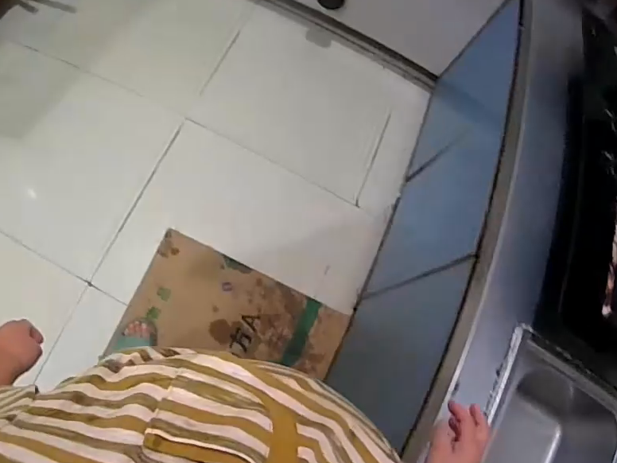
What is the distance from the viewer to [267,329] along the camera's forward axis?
137.2 cm

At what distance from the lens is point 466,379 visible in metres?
0.70

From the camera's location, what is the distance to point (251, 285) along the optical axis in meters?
1.38

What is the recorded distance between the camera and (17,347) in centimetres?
51.1

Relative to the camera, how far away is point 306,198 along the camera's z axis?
151.4 cm

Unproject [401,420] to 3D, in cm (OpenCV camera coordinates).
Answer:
(16.6, 30.1, 75.6)

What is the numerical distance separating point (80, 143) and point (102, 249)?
0.36m

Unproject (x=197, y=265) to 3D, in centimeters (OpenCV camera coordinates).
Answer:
(-30.9, 9.5, 134.9)

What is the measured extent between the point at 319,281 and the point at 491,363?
789mm

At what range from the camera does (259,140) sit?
1.53m

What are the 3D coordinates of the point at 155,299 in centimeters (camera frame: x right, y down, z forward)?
(-41.6, 18.7, 129.4)

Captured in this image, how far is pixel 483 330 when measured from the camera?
28.91 inches

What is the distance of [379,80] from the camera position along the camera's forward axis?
171.6cm

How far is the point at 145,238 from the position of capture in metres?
1.35
